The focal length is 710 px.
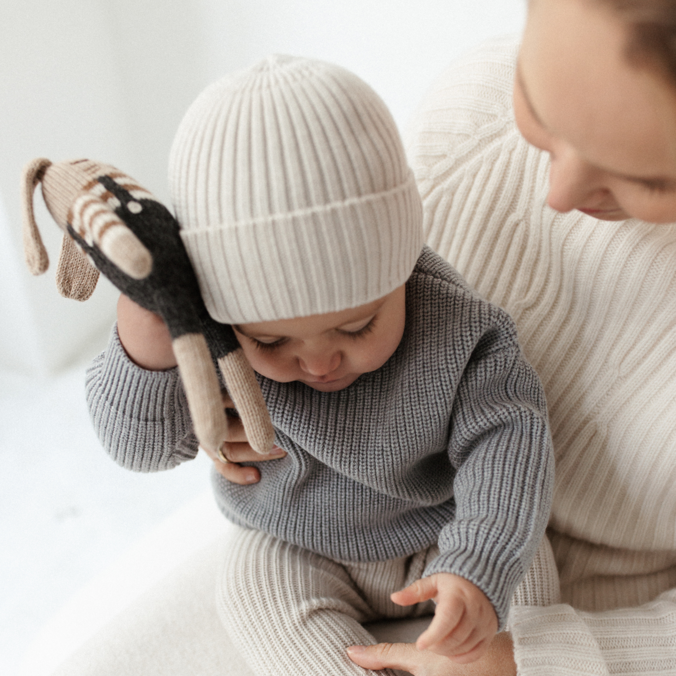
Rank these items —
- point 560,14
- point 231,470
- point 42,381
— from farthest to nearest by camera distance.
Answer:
1. point 42,381
2. point 231,470
3. point 560,14

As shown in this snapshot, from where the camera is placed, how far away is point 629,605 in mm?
799

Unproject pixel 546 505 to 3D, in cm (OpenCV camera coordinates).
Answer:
(19, 15, 66)

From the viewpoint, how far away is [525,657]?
0.66 m

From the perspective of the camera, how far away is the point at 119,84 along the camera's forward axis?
1.42m

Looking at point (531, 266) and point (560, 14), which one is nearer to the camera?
point (560, 14)

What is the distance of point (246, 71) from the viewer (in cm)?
56

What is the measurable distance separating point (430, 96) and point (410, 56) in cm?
35

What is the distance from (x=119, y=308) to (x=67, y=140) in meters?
0.81

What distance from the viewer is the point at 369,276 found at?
0.55 m

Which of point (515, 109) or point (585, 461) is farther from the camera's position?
point (585, 461)

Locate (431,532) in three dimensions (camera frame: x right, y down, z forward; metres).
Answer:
(0.11, 0.22, 0.81)

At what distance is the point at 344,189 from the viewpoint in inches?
20.6

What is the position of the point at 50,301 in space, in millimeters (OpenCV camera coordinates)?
(-561, -71, 1392)

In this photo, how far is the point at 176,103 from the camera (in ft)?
4.63

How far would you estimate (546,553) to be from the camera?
77 centimetres

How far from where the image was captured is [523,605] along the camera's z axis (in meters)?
0.73

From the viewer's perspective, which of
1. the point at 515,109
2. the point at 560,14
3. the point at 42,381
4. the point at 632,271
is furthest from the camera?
the point at 42,381

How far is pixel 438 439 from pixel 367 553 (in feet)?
0.58

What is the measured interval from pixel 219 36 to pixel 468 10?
464 millimetres

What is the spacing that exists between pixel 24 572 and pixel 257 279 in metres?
0.89

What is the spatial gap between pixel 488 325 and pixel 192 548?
57 cm

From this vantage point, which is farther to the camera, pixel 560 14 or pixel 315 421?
pixel 315 421
